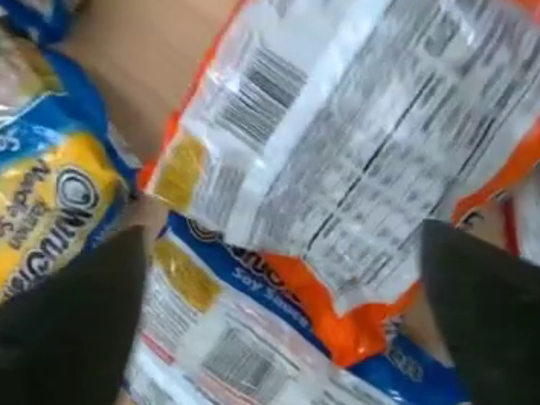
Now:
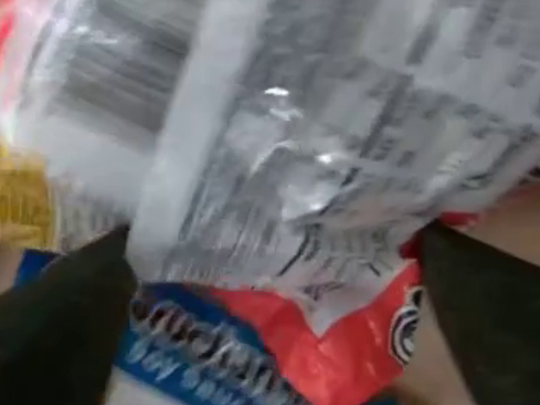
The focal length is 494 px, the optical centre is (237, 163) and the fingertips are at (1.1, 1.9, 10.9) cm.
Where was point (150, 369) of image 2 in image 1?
[246, 283]
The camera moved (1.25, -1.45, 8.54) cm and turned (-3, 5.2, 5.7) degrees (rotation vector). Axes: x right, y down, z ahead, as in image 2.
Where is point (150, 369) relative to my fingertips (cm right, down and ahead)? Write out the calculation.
In image 1: (246, 283)
Lens distortion: small
With the camera's turn undone = (246, 283) rotated by (3, -5.2, -5.7) degrees = (212, 257)
Shift in y = 257 − 369 = -112 px
Pixels from centre = 257 − 163 = 94 px
Depth = (focal length × move down − pixels from centre × move ahead) / shift = (494 × (-1.45) − 94 × 8.54) / (-112) = (-716.3 − 802.76) / (-112) = -1519.06 / (-112) = 13.6 cm
Right of the camera = (x − centre x) × depth / focal length = (150 − 237) × 13.6 / 494 = -2.4 cm
Down from the camera = (y − centre y) × depth / focal length = (369 − 163) × 13.6 / 494 = 5.7 cm
From the fingertips = (right, down, depth) − fingertips = (-2.4, 5.7, 13.6) − (1.1, 1.9, 10.9) = (-3.5, 3.8, 2.7) cm
Is that point where the fingertips would close? no
